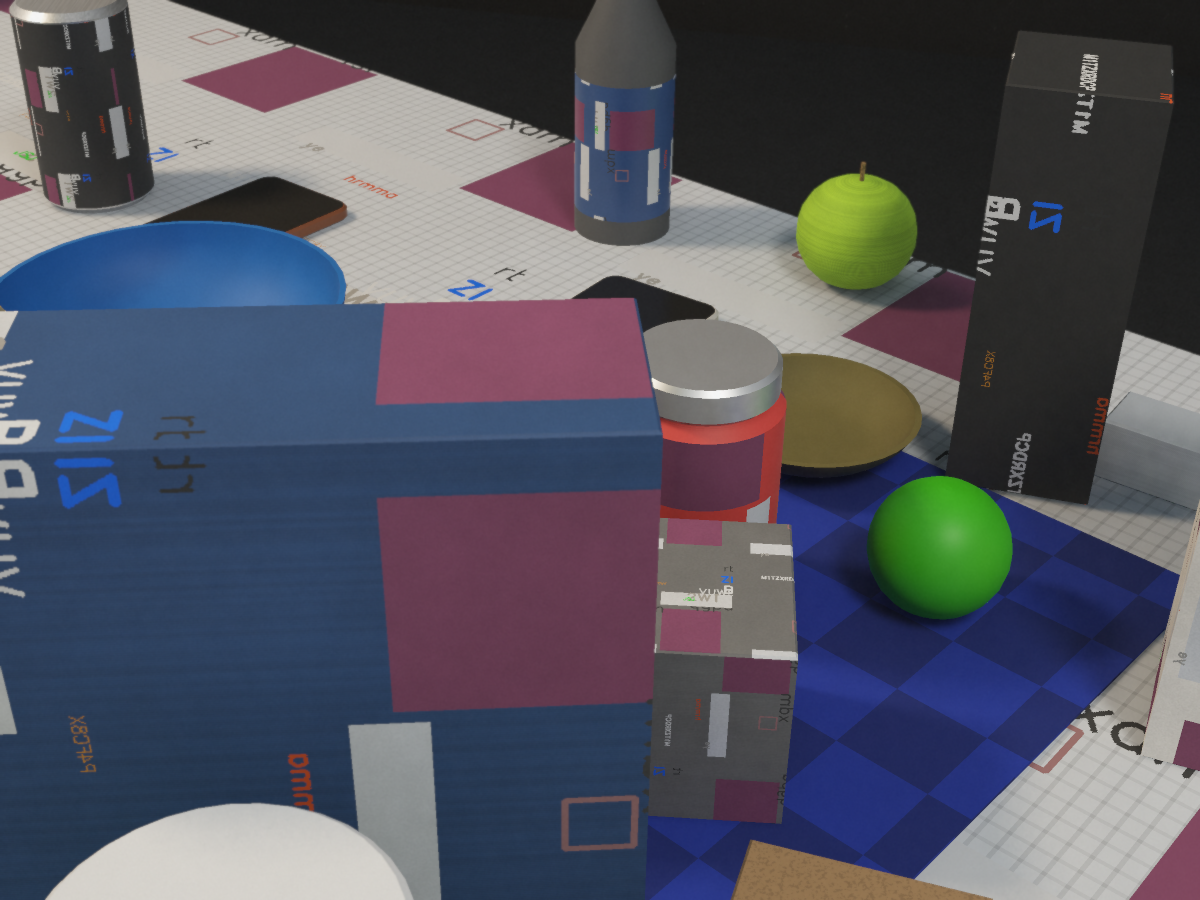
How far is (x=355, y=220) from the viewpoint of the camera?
961mm

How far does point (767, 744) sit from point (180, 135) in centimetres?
71.2

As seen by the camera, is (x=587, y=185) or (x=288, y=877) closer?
(x=288, y=877)

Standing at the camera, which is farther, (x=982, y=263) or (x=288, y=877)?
(x=982, y=263)

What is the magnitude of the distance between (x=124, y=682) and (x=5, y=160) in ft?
2.474

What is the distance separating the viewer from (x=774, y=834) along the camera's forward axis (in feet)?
1.780

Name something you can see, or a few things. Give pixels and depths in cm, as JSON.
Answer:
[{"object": "ball", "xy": [939, 547], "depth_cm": 60.7}, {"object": "bowl", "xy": [842, 416], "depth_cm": 76.6}]

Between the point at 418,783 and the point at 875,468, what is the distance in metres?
0.387

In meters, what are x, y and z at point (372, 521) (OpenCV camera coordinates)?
(-0.050, 0.016, 0.353)

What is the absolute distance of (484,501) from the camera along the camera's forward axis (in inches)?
13.87

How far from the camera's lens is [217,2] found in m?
3.403

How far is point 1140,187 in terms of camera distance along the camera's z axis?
0.631 metres

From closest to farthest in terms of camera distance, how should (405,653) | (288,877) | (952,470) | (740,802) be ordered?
(288,877) → (405,653) → (740,802) → (952,470)

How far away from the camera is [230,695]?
0.377 m

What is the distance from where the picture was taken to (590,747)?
0.394 metres

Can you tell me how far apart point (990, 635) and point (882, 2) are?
2.728m

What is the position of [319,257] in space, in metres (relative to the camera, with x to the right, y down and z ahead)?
(-0.143, -0.098, 0.817)

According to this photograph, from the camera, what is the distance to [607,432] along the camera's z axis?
346 millimetres
